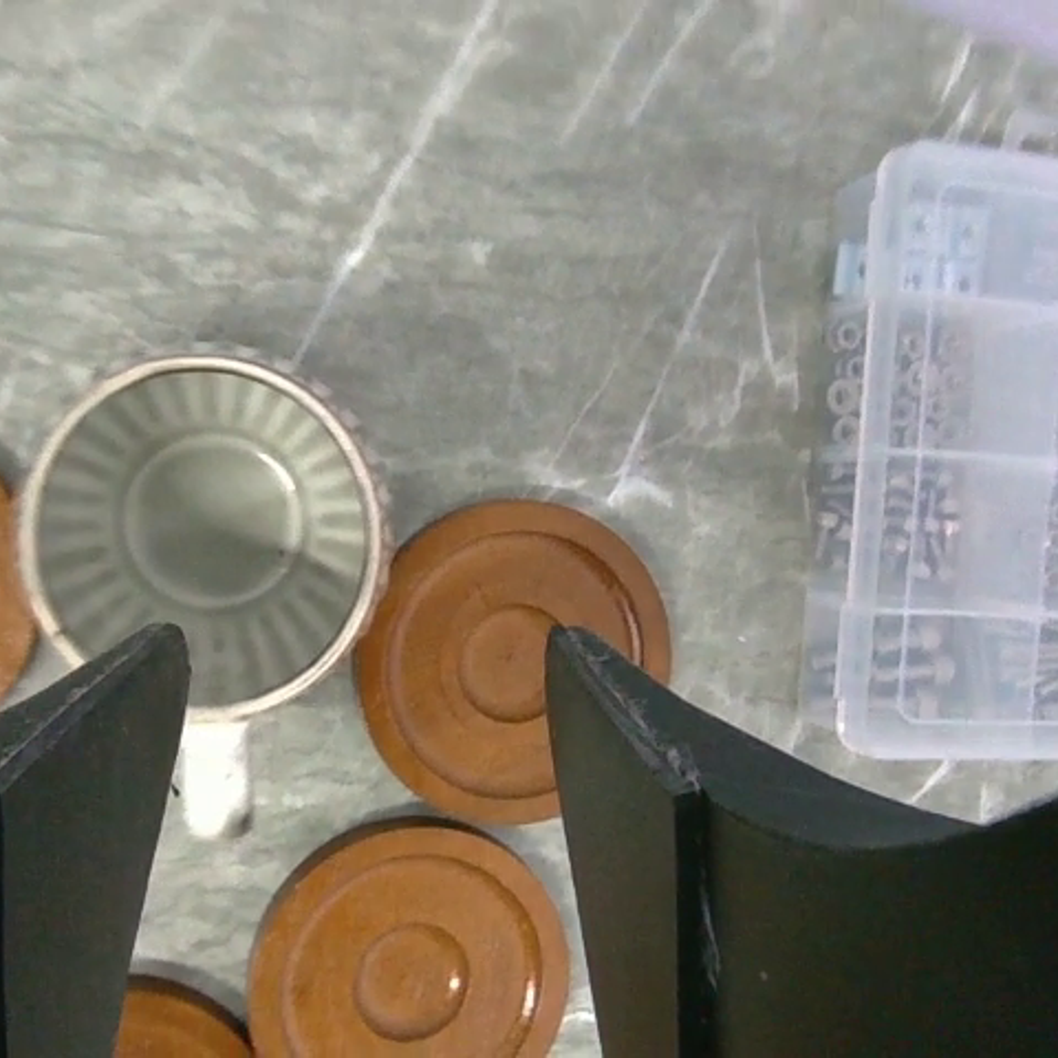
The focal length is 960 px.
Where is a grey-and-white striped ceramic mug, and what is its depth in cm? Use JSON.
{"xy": [199, 519], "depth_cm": 30.0}
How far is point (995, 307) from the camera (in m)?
0.316
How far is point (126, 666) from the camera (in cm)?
12.2
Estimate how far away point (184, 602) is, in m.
0.295
